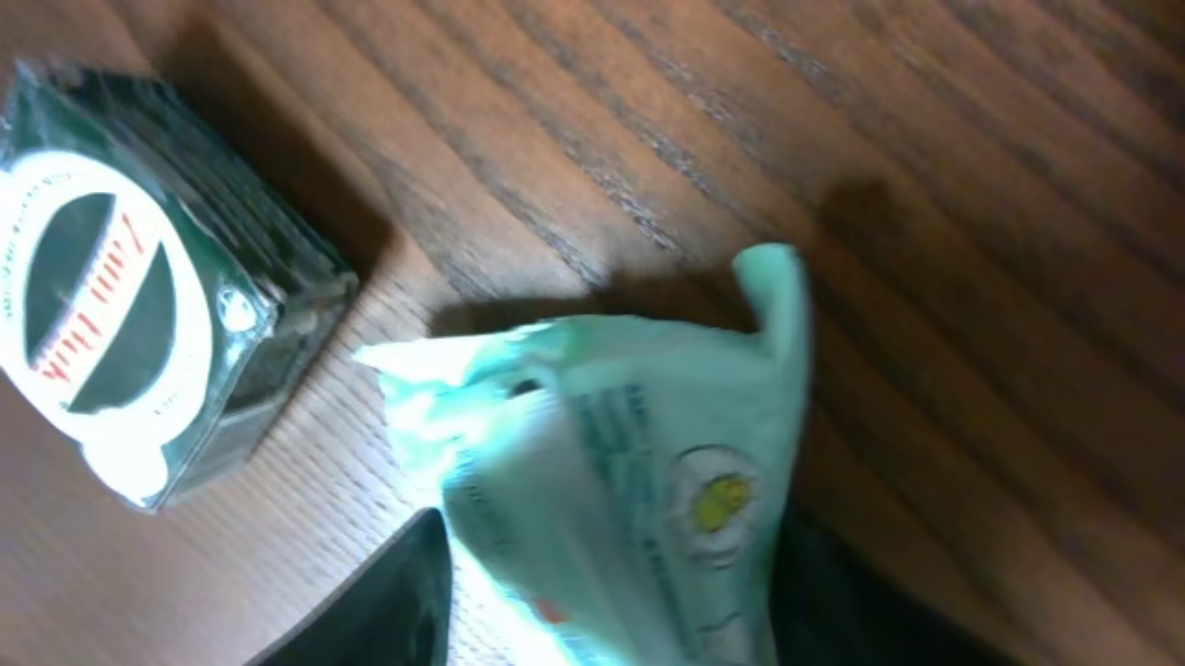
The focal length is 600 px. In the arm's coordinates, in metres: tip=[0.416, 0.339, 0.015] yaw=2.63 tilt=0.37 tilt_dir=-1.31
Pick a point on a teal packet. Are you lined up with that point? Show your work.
Teal packet: at (598, 428)
Spot straight below the gripper: (585, 550)
Gap right in the picture: about 0.004 m
Gap up in the picture: about 0.023 m
Picture right, in the arm's axes = (cos(yaw), sin(yaw)) = (cos(2.63), sin(2.63)) = (-0.872, 0.490)
Picture up, in the arm's axes = (-sin(yaw), cos(yaw)) = (-0.490, -0.872)
Move = gap right * picture right + gap up * picture up = 0.004 * (-0.872, 0.490) + 0.023 * (-0.490, -0.872) = (-0.015, -0.018) m
New position = tip + move = (0.416, 0.339) + (-0.015, -0.018) = (0.401, 0.321) m
Distance to move = sqrt((-0.015)^2 + (-0.018)^2) = 0.023 m
Lined up (within 0.02 m)? 0.023 >= 0.02, so no
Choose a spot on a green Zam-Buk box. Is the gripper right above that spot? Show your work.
Green Zam-Buk box: at (178, 289)
Spot straight below the gripper: (585, 550)
Gap right in the picture: about -0.074 m
Gap up in the picture: about 0.039 m
Picture right, in the arm's axes = (cos(yaw), sin(yaw)) = (cos(2.63), sin(2.63)) = (-0.872, 0.490)
Picture up, in the arm's axes = (-sin(yaw), cos(yaw)) = (-0.490, -0.872)
Move = gap right * picture right + gap up * picture up = -0.074 * (-0.872, 0.490) + 0.039 * (-0.490, -0.872) = (0.045, -0.070) m
New position = tip + move = (0.416, 0.339) + (0.045, -0.070) = (0.461, 0.269) m
Distance to move = sqrt(0.045^2 + (-0.070)^2) = 0.083 m
Lined up (within 0.02 m)? 0.083 >= 0.02, so no
